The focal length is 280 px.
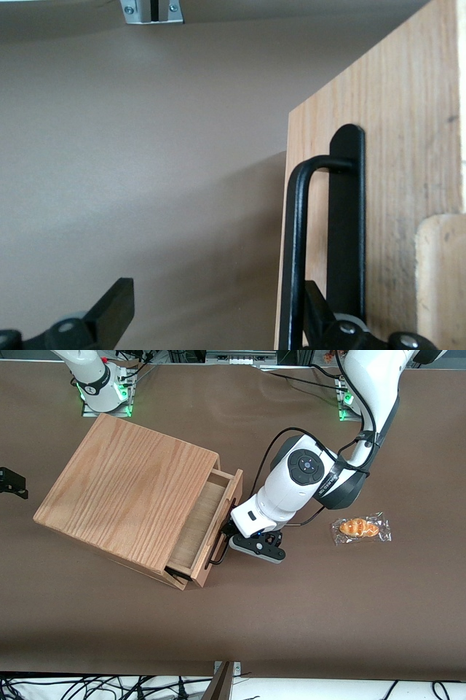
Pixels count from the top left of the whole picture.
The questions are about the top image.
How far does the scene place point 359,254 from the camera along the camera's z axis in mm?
143

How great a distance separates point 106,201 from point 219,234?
153 mm

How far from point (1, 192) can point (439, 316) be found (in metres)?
0.414

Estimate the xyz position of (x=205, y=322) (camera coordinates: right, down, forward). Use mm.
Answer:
(-38, 187, 367)

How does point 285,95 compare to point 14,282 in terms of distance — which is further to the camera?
point 285,95

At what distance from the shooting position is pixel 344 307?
0.484 feet

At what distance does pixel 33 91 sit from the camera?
0.350 metres

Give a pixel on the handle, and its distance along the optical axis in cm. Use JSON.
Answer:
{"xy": [298, 248], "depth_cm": 13.5}

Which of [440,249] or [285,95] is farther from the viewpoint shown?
[285,95]

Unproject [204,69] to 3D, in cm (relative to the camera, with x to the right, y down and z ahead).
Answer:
(-4.5, -16.0, 41.2)

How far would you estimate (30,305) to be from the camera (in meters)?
0.321

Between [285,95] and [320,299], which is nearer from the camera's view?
[320,299]

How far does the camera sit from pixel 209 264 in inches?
14.89

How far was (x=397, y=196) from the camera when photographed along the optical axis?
0.430 feet

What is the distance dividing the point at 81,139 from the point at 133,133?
0.064m

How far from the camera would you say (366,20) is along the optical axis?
1.638 feet

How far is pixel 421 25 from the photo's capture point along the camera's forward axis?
13.3cm

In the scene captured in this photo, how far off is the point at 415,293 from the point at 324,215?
6.8 centimetres
